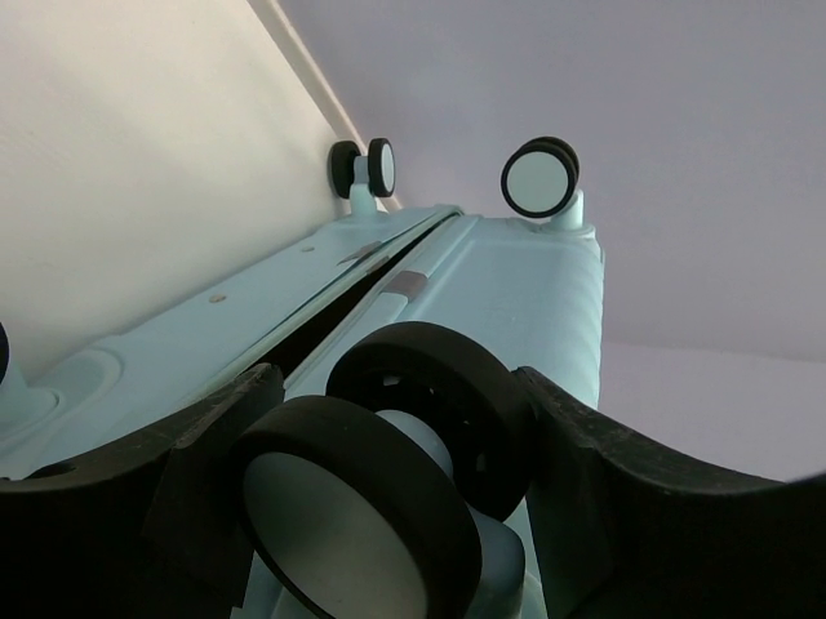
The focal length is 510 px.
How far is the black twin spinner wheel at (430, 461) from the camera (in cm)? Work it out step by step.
Physical size ≈ 6.5 cm
Opposite edges: (281, 580), (520, 391)
Size in the image = sqrt((520 - 281)^2 + (580 - 391)^2) = 305 px
Depth = focal length * physical size / size in the image = 510 * 6.5 / 305 = 10.9 cm
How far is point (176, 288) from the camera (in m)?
0.318
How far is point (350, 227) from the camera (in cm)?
42.7
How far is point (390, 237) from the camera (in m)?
0.366
